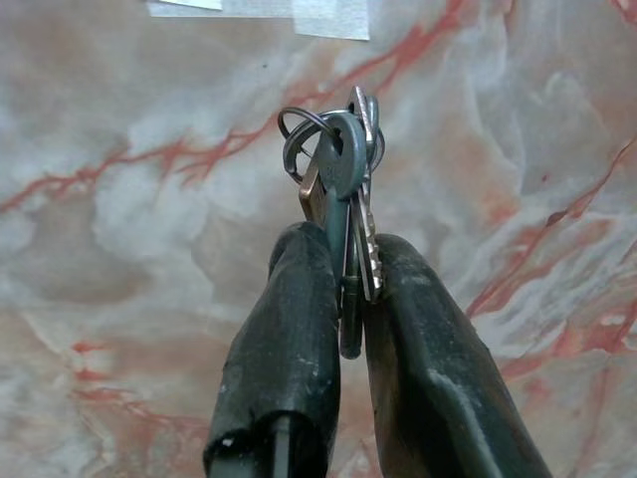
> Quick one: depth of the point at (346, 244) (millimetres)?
around 90 mm
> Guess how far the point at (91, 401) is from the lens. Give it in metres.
around 0.260 m
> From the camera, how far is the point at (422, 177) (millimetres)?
around 227 mm
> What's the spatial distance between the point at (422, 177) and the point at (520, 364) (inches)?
around 8.2 in
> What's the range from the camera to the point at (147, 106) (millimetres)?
around 182 mm
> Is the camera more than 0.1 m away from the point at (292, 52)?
yep
